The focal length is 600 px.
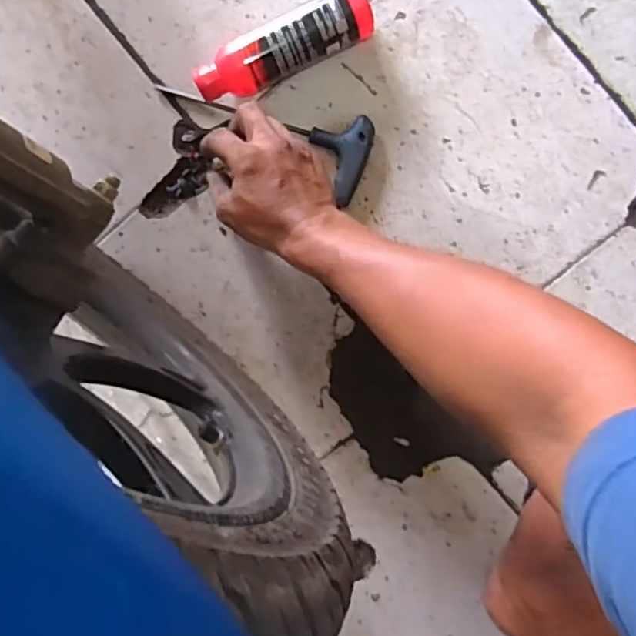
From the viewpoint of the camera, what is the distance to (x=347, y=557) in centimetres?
29.2

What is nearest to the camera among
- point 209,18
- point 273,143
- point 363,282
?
point 363,282

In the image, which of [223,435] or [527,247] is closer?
[223,435]

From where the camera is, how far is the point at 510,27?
52.0cm

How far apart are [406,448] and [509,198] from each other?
0.826 ft

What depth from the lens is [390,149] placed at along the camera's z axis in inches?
21.19

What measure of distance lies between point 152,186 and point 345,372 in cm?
25.6

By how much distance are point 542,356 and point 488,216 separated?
27.9 cm

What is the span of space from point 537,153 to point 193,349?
34.8 centimetres

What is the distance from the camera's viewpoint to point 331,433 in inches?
23.35

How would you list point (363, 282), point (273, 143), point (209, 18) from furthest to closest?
point (209, 18), point (273, 143), point (363, 282)

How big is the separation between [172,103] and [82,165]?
107 millimetres

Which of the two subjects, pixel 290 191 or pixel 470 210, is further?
pixel 470 210

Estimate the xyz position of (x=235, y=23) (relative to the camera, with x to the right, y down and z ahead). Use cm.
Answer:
(-7.8, -27.3, 52.1)

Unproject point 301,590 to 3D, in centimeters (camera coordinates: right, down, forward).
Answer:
(-0.7, 9.6, 22.6)

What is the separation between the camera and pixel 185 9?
51.9 cm

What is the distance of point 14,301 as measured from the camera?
319mm

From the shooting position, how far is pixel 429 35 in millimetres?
521

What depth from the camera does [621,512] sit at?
9.49 inches

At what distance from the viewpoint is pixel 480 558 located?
61.5cm

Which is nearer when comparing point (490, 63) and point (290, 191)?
point (290, 191)

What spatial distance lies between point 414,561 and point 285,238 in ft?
1.154

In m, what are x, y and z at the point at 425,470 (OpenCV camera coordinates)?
(0.098, 0.140, 0.599)
